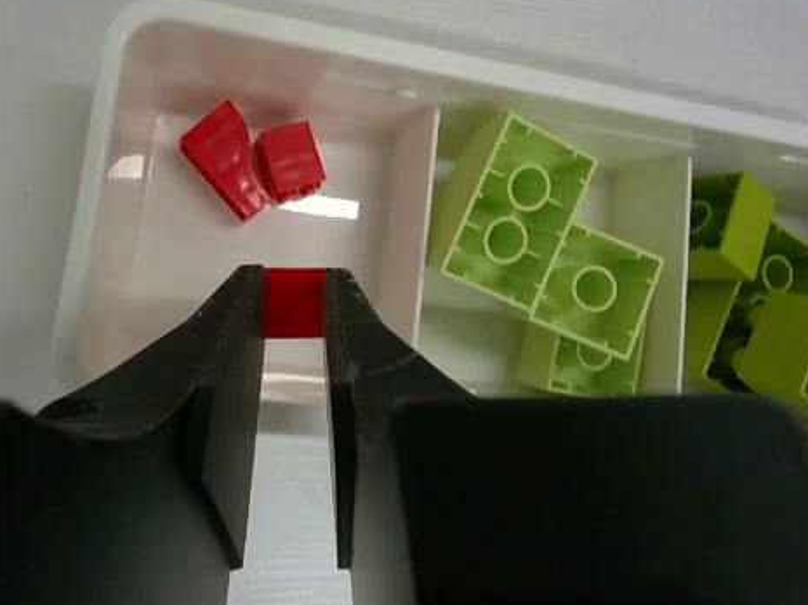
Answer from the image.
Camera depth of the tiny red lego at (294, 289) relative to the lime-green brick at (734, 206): closer.
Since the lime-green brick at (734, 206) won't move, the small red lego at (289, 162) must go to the right in the image to meet it.
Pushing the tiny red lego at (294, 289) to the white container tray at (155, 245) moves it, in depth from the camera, farther
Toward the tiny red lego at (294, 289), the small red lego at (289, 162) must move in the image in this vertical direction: down.
